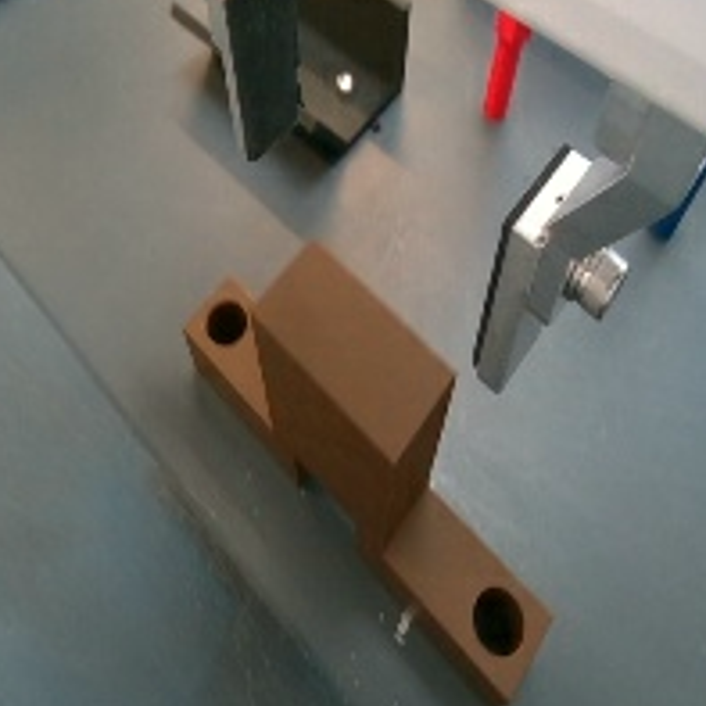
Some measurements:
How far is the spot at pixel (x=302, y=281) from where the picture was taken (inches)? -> 7.1 in
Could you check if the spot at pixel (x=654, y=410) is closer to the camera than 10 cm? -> No
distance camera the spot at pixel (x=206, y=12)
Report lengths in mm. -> 391 mm
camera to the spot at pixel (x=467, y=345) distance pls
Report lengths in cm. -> 29.1 cm
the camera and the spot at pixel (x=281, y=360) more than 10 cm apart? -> Yes
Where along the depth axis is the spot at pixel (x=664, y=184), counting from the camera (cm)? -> 9.0 cm
